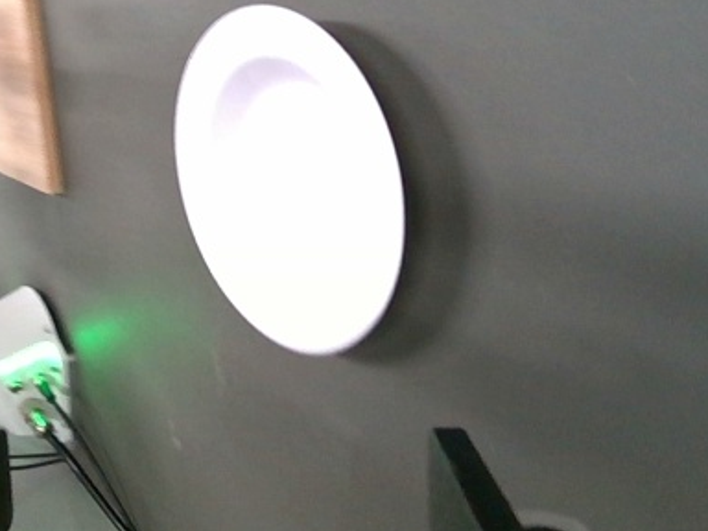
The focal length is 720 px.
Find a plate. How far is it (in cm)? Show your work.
Location: (290, 179)
Opposite edges: (233, 11), (346, 348)
Size in the image = sqrt((346 - 233)^2 + (348 - 11)^2) = 355 px
True size ≈ 21.6 cm
Distance = focal length * true size / size in the image = 720 * 21.6 / 355 = 43.8 cm
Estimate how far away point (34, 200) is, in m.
0.91
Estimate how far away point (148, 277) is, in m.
0.69
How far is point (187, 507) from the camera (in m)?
0.74
